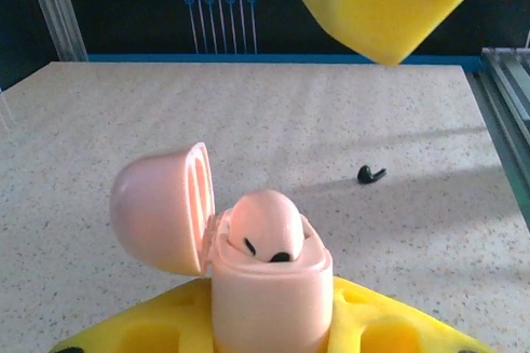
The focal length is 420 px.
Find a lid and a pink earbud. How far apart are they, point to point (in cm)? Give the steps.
Lid: pixel (161, 199), depth: about 6.3 cm
Pink earbud: pixel (267, 229), depth: about 6.8 cm
Gap in the image plane: about 1.7 cm
Depth gap = 6.8 - 6.3 = 0.5 cm
Total distance = sqrt(gap in the image plane^2 + depth gap^2) = sqrt(1.7^2 + 0.5^2) = 1.8 cm
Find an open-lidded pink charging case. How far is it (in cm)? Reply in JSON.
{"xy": [271, 307], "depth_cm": 6.1}
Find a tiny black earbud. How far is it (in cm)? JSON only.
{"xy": [365, 177], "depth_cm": 39.9}
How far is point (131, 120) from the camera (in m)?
0.553
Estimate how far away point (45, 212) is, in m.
0.406
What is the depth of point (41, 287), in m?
0.328
